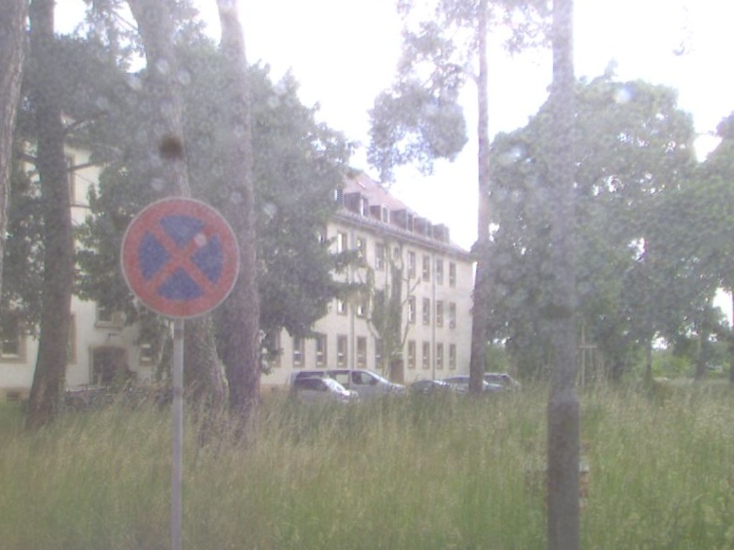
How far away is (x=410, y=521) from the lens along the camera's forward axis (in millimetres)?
4577

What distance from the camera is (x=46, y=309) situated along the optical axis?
14256 mm

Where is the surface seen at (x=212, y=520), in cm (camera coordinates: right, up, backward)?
(-83, -126, -483)

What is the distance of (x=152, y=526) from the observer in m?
5.41

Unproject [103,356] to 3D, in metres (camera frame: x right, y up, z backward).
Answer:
(-12.66, -3.70, -43.52)

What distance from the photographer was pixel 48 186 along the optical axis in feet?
52.9

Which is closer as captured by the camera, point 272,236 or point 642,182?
point 272,236

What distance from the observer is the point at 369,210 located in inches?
2880

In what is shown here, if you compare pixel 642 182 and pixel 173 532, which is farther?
pixel 642 182

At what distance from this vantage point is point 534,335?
177 ft

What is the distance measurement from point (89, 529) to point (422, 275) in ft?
238

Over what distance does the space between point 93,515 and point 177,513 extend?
59 centimetres

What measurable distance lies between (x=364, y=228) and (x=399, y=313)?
834cm

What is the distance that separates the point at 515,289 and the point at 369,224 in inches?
857

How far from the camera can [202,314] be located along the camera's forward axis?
463cm

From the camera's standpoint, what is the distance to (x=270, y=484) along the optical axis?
5.37 m

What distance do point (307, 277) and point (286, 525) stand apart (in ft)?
86.4

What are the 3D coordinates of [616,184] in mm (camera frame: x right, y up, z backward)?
(13917, 4803, -54941)

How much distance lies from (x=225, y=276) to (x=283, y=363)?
52.8m

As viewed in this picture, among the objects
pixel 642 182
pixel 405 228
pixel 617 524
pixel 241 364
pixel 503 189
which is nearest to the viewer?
pixel 617 524

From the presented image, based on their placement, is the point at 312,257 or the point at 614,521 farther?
the point at 312,257

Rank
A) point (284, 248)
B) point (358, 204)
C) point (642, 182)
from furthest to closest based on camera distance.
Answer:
1. point (358, 204)
2. point (642, 182)
3. point (284, 248)

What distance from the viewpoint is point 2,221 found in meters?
7.50
